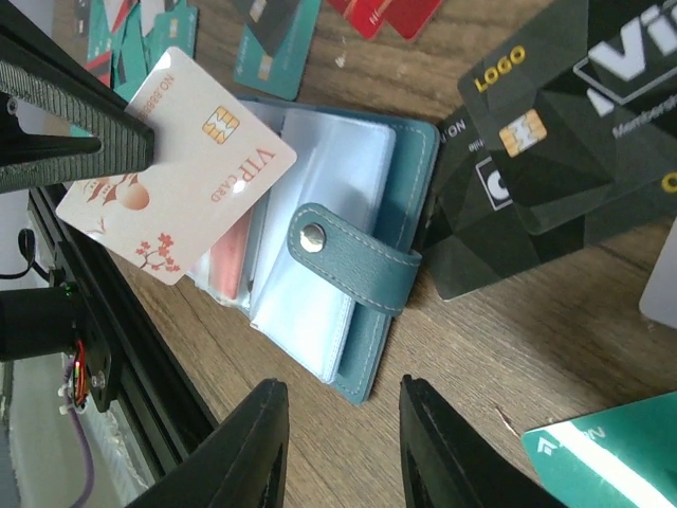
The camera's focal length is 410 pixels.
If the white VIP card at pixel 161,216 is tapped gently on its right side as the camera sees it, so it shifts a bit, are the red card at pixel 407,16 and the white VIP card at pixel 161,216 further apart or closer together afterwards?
Further apart
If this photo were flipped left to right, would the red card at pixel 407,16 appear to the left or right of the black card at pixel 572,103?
Right
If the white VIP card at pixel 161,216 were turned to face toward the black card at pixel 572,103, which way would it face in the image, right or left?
Right
